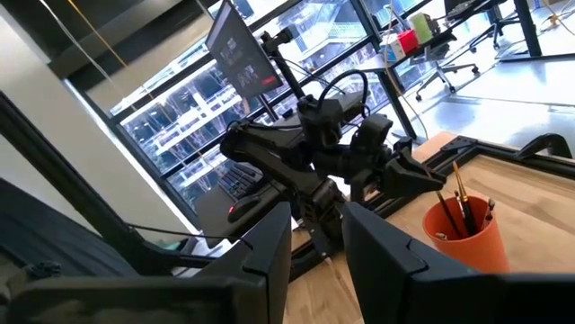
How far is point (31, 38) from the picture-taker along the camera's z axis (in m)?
2.976

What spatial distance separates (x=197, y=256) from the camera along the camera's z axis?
0.607 m

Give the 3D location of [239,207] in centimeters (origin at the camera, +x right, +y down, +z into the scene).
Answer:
(-17.8, 14.9, 95.6)

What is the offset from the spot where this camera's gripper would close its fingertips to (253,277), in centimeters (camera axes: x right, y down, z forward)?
(-1.8, 0.3, -5.5)

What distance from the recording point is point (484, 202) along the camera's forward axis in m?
0.371

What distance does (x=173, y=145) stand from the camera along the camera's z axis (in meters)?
3.532

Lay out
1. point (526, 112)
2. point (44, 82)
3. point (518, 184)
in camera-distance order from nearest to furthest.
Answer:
point (518, 184) < point (526, 112) < point (44, 82)

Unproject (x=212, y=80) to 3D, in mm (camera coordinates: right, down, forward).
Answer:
(-963, -963, 3443)

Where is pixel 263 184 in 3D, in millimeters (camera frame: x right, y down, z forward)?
(-108, 83, 1053)

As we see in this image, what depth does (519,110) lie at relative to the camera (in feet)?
7.123

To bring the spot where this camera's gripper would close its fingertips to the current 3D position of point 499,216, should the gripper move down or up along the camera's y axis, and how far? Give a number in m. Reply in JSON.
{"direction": "down", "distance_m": 0.074}

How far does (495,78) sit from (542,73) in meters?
0.406

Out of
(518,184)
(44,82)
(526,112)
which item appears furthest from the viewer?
(44,82)

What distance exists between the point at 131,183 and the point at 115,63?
1.352 m

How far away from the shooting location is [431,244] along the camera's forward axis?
51.6 centimetres

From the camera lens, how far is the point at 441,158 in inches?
27.16

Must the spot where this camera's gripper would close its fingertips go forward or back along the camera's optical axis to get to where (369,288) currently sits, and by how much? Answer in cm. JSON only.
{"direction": "back", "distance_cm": 3.2}

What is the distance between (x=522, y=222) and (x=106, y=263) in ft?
10.607

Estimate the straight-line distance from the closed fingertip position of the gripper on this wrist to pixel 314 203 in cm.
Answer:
49.1

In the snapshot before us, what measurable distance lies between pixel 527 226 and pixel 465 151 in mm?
248

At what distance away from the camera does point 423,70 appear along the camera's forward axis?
3518 millimetres

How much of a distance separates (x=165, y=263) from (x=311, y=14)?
11.386 feet

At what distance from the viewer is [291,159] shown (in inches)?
21.11

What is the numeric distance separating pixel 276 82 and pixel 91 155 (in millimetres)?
3065

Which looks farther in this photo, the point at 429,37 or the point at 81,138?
the point at 81,138

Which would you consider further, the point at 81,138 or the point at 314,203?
the point at 81,138
